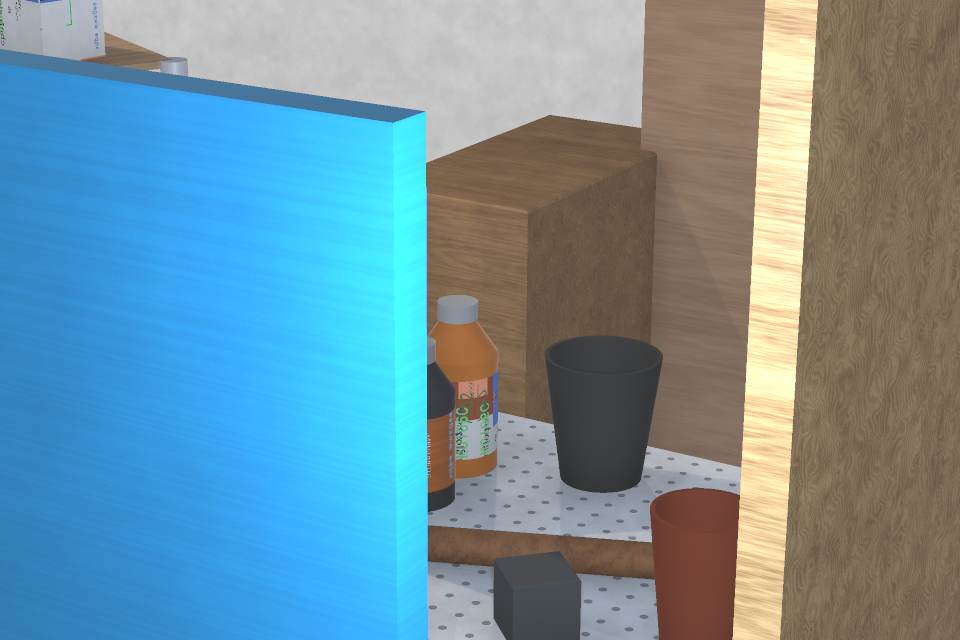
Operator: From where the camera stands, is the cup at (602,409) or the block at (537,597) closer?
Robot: The block.
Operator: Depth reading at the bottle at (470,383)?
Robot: 5ft.
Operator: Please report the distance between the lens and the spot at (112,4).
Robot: 15ft.
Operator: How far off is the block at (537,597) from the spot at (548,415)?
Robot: 5ft.
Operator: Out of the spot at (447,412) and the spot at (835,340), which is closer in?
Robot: The spot at (835,340).
